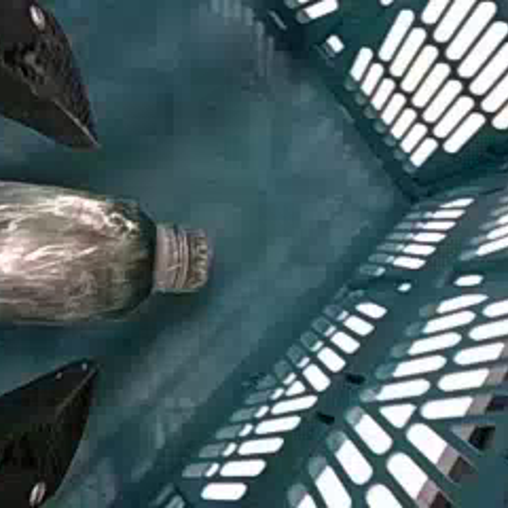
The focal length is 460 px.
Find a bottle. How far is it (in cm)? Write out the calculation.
Location: (37, 255)
Edges: (55, 323), (66, 188)
Span in the image = sqrt((66 - 55)**2 + (323 - 188)**2) = 135 px
Physical span ~ 6.3 cm
Depth = focal length * physical span / span in the image = 460 * 6.3 / 135 = 21.5 cm
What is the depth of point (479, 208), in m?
0.283
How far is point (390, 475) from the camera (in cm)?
16.1
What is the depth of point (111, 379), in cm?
27.6
